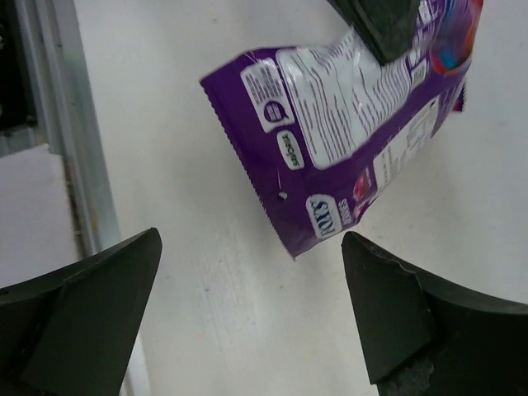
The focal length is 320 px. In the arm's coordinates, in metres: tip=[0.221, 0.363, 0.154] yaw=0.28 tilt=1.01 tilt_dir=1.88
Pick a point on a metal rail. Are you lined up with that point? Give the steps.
Metal rail: at (58, 124)
Going straight down, the gripper lands at: (263, 240)
Error right in the picture ≈ -0.204 m
Error up in the picture ≈ 0.112 m
Picture right, in the arm's axes = (cos(yaw), sin(yaw)) = (cos(0.28), sin(0.28)) = (0.961, 0.276)
Picture up, in the arm's axes = (-sin(yaw), cos(yaw)) = (-0.276, 0.961)
Move = error right × picture right + error up × picture up = -0.204 × (0.961, 0.276) + 0.112 × (-0.276, 0.961) = (-0.227, 0.051) m
New position = tip + move = (0.221, 0.363) + (-0.227, 0.051) = (-0.006, 0.414) m
Length of the move = √((-0.227)² + 0.051²) = 0.233 m
Lined up (within 0.02 m)? 0.233 ≥ 0.02, so no
